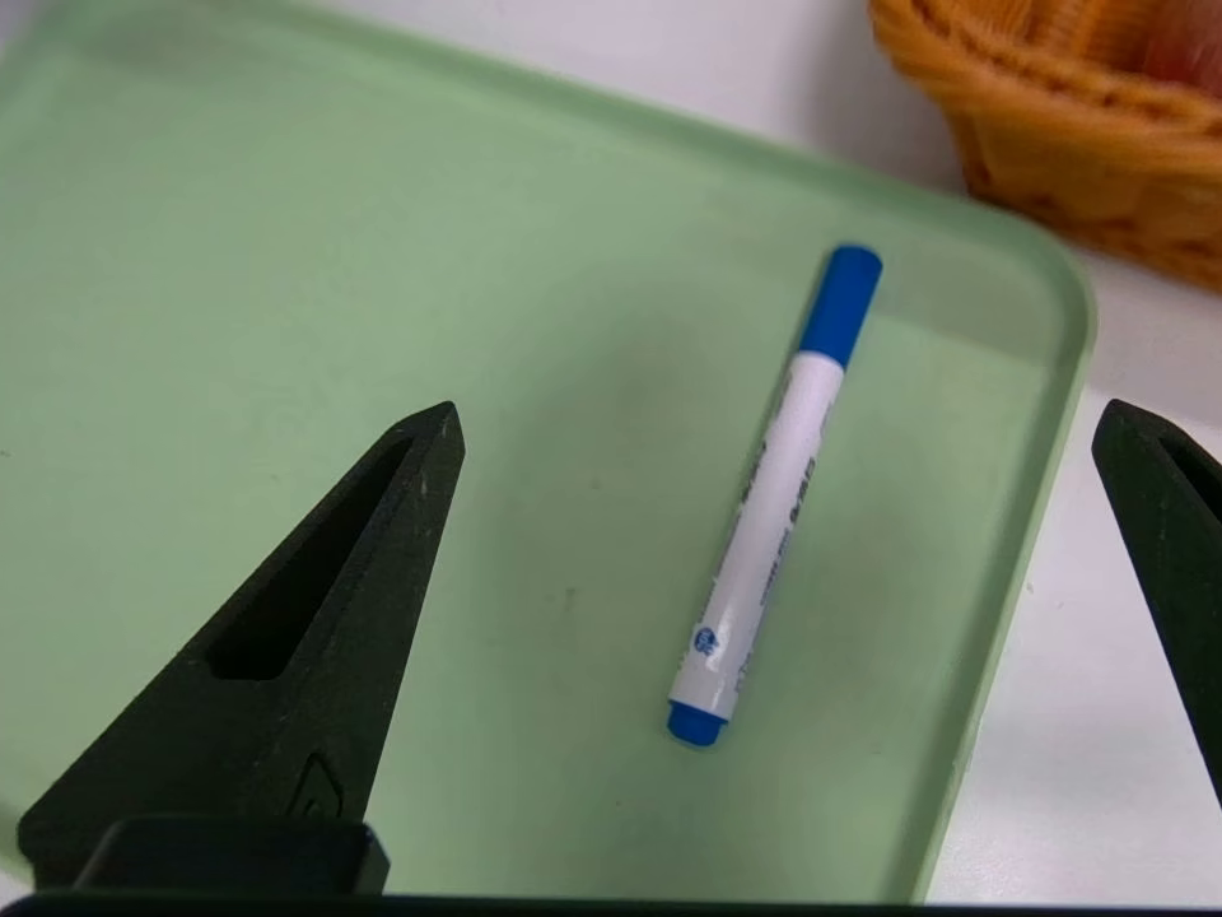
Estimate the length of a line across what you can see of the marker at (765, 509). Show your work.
Actual span ≈ 15.2 cm
Endpoints: (688, 741), (855, 246)
Span in pixels = √((855 − 688)² + (741 − 246)²) = 522 px
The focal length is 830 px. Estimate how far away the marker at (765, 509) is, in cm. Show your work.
Distance = focal length × actual span ÷ span in pixels = 830 × 15.2 ÷ 522 = 24.2 cm
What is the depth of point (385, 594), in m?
0.10
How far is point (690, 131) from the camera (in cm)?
27.1
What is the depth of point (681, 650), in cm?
22.6
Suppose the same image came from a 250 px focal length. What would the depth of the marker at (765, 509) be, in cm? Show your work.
Distance = focal length × actual span ÷ span in pixels = 250 × 15.2 ÷ 522 = 7.3 cm
